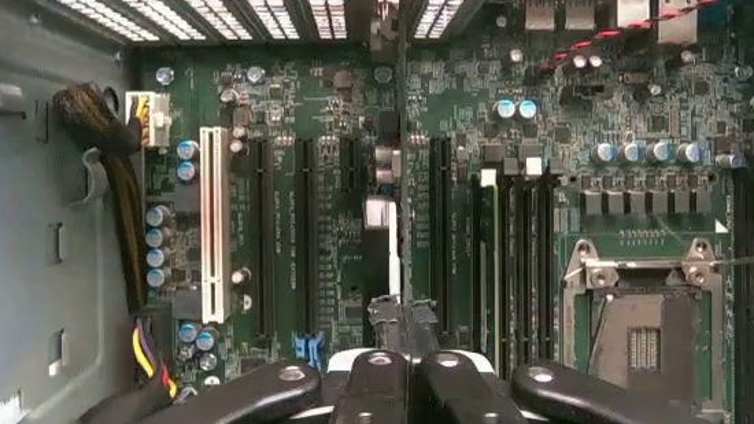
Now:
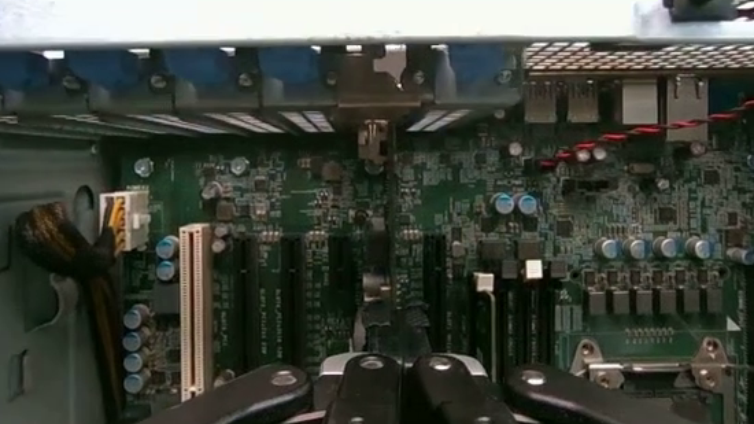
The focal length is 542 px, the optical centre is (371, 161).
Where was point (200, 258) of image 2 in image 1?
[219, 157]
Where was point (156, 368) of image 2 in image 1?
[177, 266]
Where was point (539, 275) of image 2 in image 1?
[539, 172]
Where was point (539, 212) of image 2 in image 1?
[538, 119]
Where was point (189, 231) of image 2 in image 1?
[209, 130]
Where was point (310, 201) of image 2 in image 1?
[322, 107]
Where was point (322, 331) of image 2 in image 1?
[334, 231]
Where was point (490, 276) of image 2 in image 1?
[492, 172]
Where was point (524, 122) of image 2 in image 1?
[525, 30]
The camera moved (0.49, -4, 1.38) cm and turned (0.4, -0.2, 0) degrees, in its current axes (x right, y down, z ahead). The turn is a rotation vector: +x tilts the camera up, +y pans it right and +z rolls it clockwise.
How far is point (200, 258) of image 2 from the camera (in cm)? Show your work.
Same point in image 1: (219, 157)
Lens distortion: small
With the camera's turn undone = (219, 157) rotated by (-0.4, 0.2, 0) degrees = (221, 161)
Shift in y = 161 - 258 = -97 px
Pixels from centre = 161 - 161 = 0 px
Depth = (focal length * move down - pixels from centre * move ahead) / shift = (542 * (-4) - 0 * 1.38) / (-97) = (-2168 - 0) / (-97) = -2168 / (-97) = 22.4 cm
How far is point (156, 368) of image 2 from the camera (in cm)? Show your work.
Same point in image 1: (177, 266)
Lens distortion: small
With the camera's turn undone = (177, 266) rotated by (-0.4, 0.2, 0) degrees = (179, 270)
Shift in y = 270 - 368 = -98 px
Pixels from centre = 270 - 161 = 109 px
Depth = (focal length * move down - pixels from centre * move ahead) / shift = (542 * (-4) - 109 * 1.38) / (-98) = (-2168 - 150.42) / (-98) = -2318.42 / (-98) = 23.7 cm
